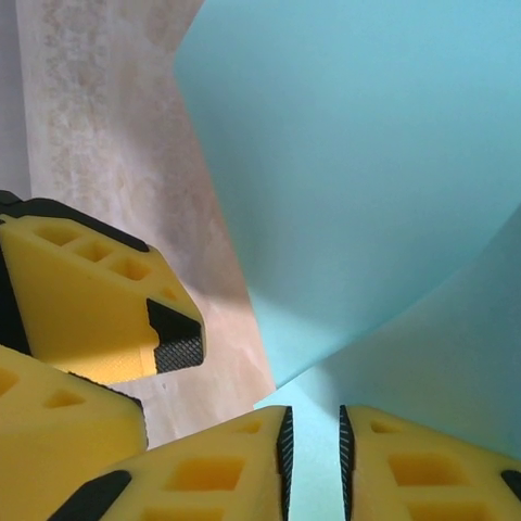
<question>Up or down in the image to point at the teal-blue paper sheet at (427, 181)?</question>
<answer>Up</answer>
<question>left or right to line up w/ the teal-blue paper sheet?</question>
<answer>Right</answer>
